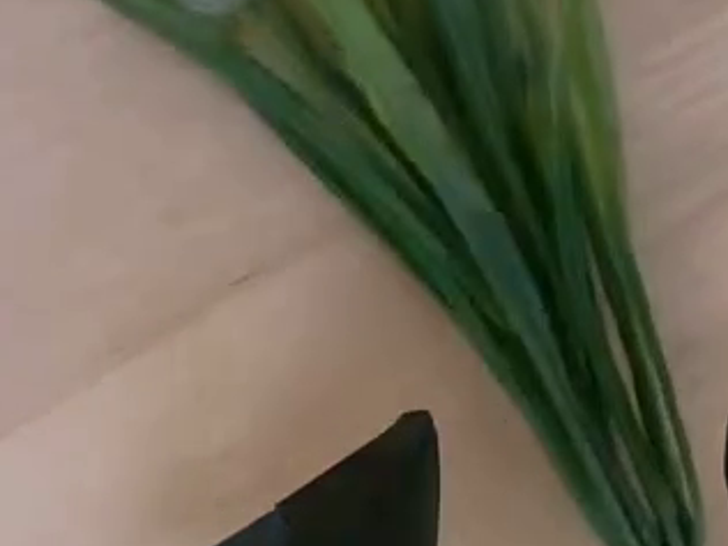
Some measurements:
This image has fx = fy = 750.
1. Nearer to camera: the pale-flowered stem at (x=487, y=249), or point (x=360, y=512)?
Point (x=360, y=512).
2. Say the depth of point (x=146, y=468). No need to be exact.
5 inches.
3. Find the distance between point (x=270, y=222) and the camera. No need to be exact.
5 inches.
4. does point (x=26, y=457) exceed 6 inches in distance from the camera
No.
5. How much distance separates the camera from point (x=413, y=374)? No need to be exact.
5 inches.
